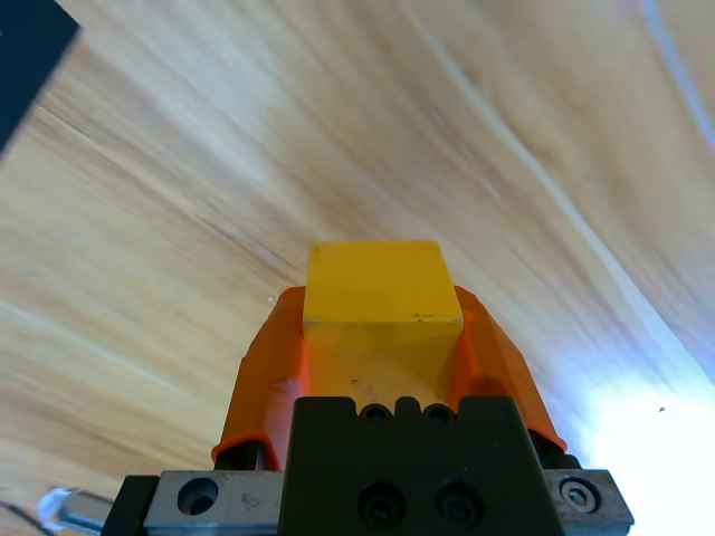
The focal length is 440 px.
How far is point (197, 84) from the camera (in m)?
0.17
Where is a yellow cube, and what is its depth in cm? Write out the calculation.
Location: (381, 312)
Opposite edges: (304, 325), (461, 325)
Apparent span = 461 - 304 = 157 px
Physical span ~ 4.2 cm
Depth = focal length * physical span / apparent span = 440 * 4.2 / 157 = 11.8 cm
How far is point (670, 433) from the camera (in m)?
0.33
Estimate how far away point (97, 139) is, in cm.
17.3
